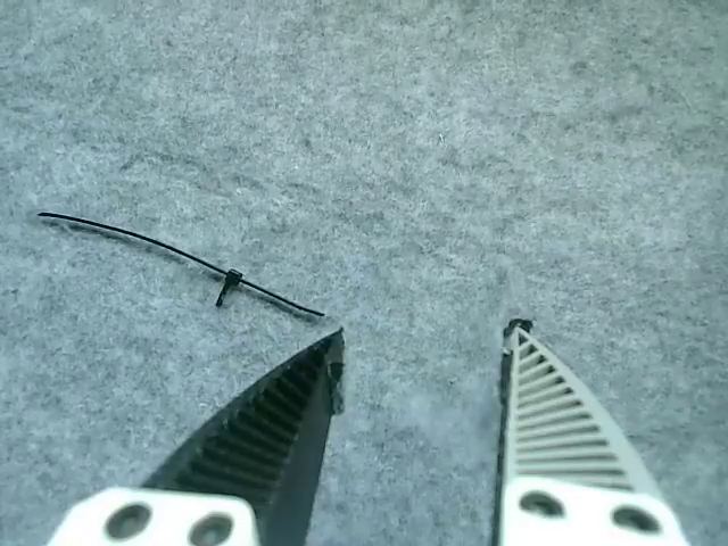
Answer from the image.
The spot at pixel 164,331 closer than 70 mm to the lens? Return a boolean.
False

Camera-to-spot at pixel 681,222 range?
187 mm.

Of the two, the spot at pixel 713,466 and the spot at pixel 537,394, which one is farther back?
The spot at pixel 713,466.

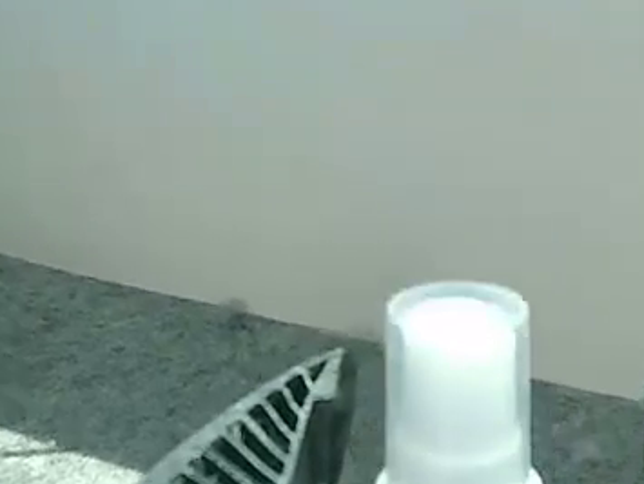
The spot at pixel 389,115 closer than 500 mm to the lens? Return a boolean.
True

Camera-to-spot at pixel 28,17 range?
344 mm.

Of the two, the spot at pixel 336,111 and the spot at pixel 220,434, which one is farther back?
The spot at pixel 336,111.

